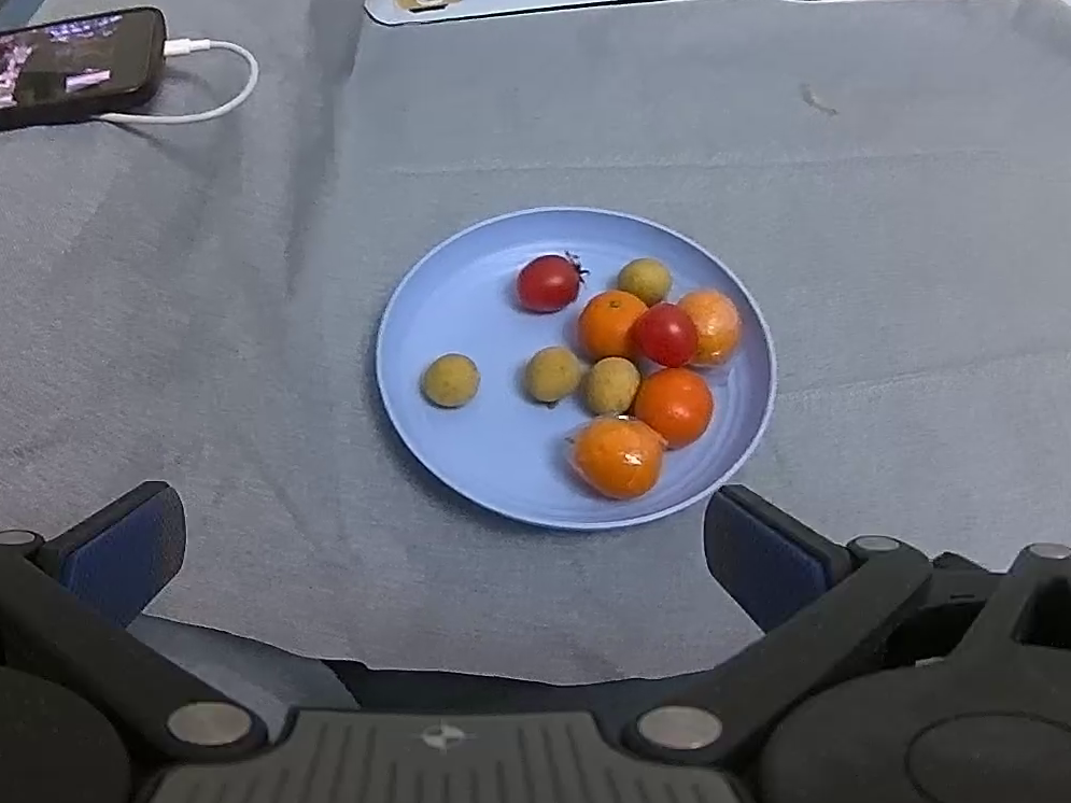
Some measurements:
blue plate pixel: (x=430, y=440)
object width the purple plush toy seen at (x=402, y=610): Not in frame.
